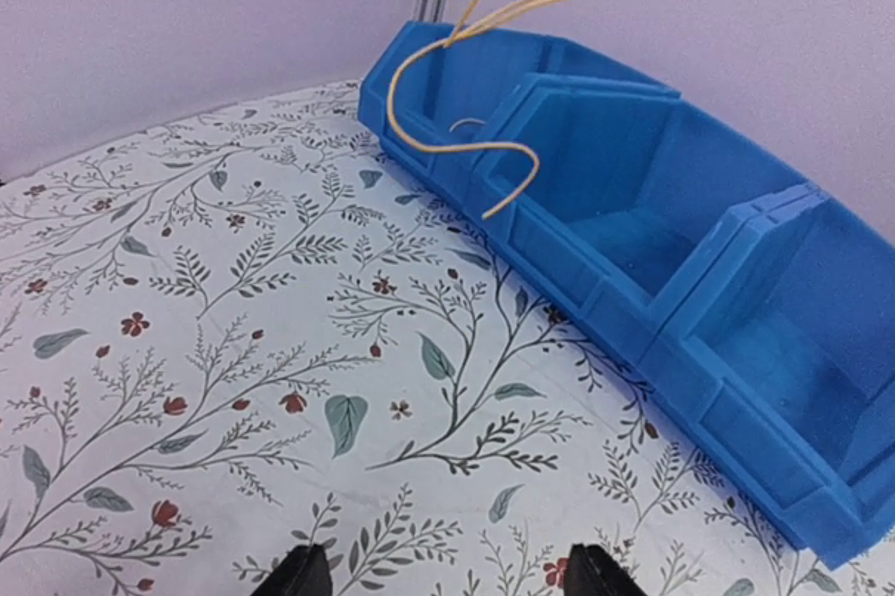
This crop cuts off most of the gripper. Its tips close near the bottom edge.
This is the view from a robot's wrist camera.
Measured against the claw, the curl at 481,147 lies right.
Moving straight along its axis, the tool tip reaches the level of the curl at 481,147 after 25.2 centimetres.
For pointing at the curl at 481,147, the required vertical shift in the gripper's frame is up.
